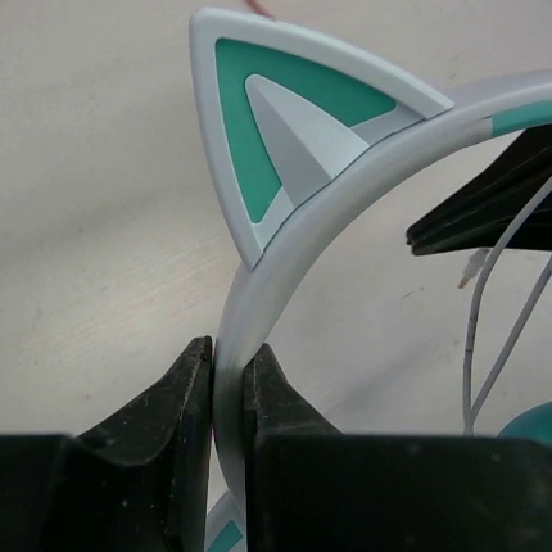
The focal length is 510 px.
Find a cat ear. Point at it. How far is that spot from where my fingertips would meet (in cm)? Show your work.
Where the fingertips would meet: pixel (232, 353), depth ~ 14.9 cm
Cat ear: pixel (295, 102), depth ~ 10.1 cm
Forward = object depth - fingertip depth = 10.1 - 14.9 = -4.8 cm
Right of the fingertips ~ 1.4 cm
Down from the fingertips ~ -5.6 cm
Straight-line distance = sqrt(forward**2 + right**2 + down**2) = sqrt((-4.8)**2 + 1.4**2 + (-5.6)**2) = 7.5 cm
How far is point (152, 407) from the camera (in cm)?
9.5
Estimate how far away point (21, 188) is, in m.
0.28
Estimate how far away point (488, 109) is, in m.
0.10
